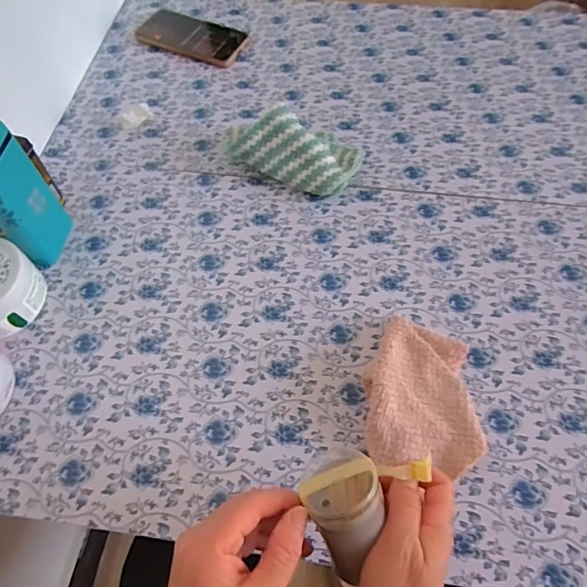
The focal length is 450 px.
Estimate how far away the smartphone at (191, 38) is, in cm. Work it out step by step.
Edge pixels: (141, 23), (240, 51)
Actual size parallel to the image plane ≈ 15.4 cm
Size in the image = √((240 - 141)² + (51 - 23)²) = 103 px
Depth = focal length × actual size / size in the image = 450 × 15.4 / 103 = 67.3 cm
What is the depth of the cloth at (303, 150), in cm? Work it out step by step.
Edge pixels: (231, 127), (349, 180)
Actual size parallel to the image plane ≈ 15.3 cm
Size in the image = √((349 - 231)² + (180 - 127)²) = 129 px
Depth = focal length × actual size / size in the image = 450 × 15.3 / 129 = 53.4 cm
